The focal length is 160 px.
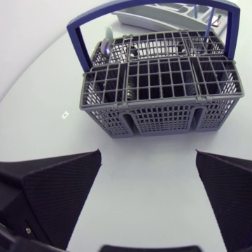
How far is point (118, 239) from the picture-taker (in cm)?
22.8

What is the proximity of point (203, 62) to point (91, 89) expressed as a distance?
0.164 m

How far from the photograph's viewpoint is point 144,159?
10.93 inches

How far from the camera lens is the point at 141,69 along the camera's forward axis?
209 millimetres

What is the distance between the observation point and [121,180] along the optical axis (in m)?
0.273

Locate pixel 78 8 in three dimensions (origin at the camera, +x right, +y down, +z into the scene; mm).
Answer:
(-236, -511, 547)

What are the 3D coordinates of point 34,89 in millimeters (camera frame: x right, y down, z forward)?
(-306, -112, 453)

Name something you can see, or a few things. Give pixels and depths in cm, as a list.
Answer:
- basket (160, 88): 18.8 cm

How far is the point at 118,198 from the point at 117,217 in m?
0.035

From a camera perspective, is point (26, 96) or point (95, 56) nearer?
point (95, 56)

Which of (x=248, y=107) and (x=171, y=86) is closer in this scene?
(x=171, y=86)

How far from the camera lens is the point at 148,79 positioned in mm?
201

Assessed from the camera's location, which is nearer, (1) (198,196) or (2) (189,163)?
(1) (198,196)

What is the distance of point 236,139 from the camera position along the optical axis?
0.795ft

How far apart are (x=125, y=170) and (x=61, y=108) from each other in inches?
8.91

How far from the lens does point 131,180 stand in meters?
0.268

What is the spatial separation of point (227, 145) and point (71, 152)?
31.0cm

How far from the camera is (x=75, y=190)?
0.077m
